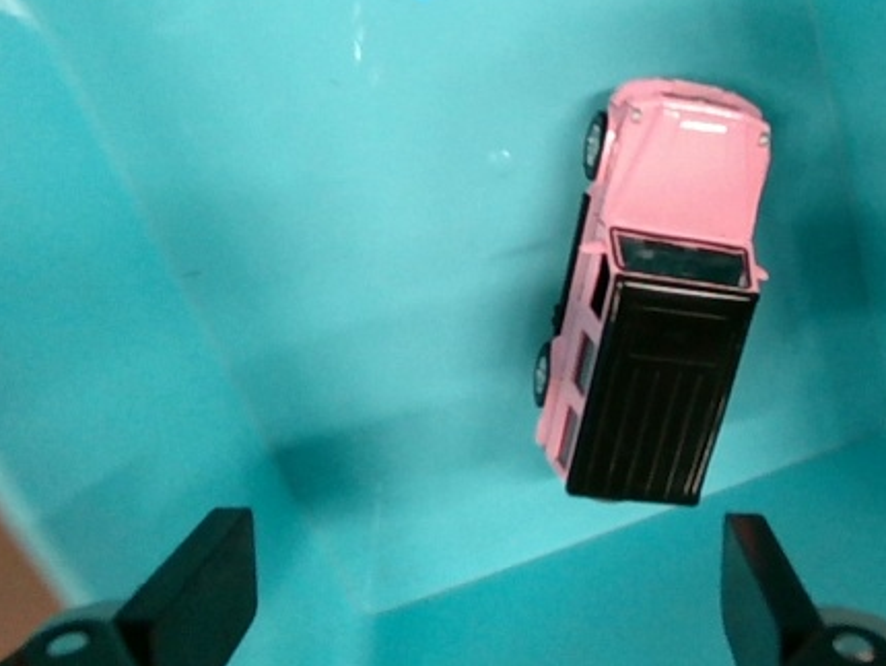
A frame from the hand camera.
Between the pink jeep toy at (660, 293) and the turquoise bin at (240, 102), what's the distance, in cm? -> About 13.4 centimetres
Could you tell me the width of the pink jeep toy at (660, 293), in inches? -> About 2.3 inches
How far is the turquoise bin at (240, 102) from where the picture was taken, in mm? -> About 233 millimetres
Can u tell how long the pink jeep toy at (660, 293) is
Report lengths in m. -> About 0.128 metres
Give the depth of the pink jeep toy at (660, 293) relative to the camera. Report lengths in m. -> About 0.222 metres
